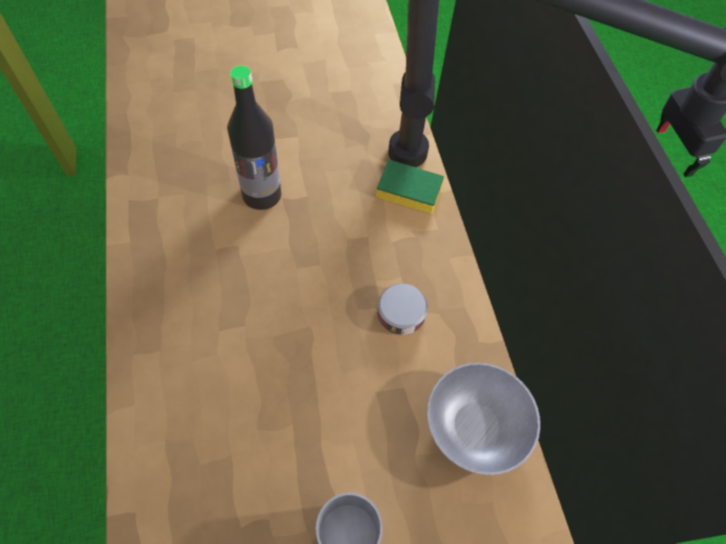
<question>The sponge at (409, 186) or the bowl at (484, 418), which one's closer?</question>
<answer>the bowl</answer>
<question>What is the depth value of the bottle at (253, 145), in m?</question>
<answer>0.97 metres</answer>
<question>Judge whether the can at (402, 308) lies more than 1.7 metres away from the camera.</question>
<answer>no</answer>
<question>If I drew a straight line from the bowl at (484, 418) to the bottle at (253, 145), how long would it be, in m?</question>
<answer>0.58 metres</answer>
